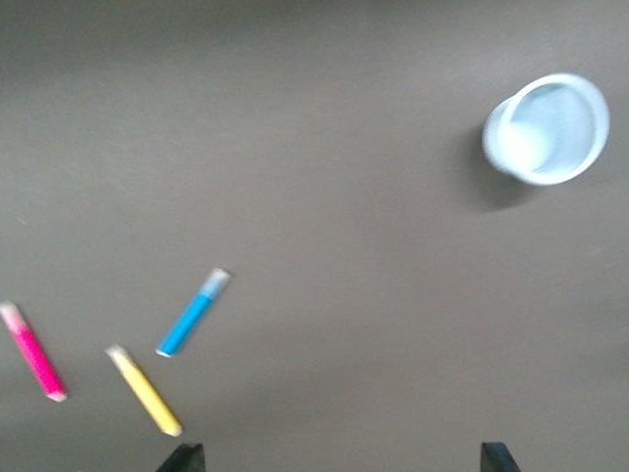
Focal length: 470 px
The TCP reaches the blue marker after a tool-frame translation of 6.5 in left, 0.8 in up and 15.6 in forward.
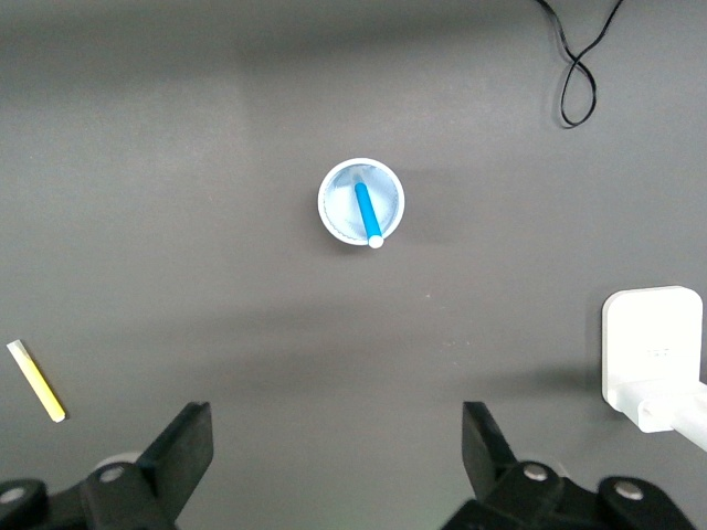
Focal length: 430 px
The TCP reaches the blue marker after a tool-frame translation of 1.2 in right, 2.4 in up and 11.1 in forward.
